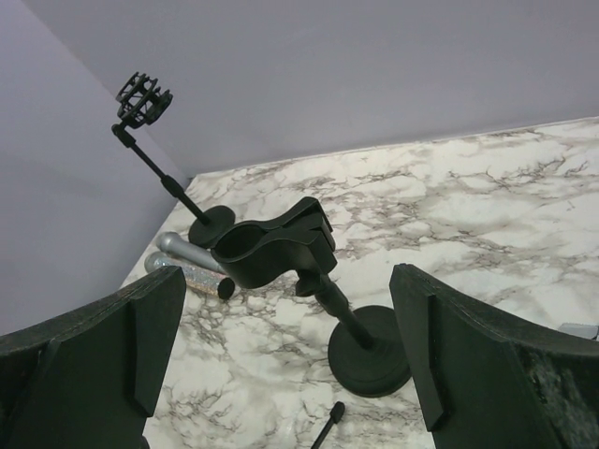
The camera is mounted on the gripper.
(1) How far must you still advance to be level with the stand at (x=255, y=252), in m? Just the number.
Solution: 0.088
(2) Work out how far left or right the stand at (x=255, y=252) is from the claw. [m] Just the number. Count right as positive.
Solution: -0.030
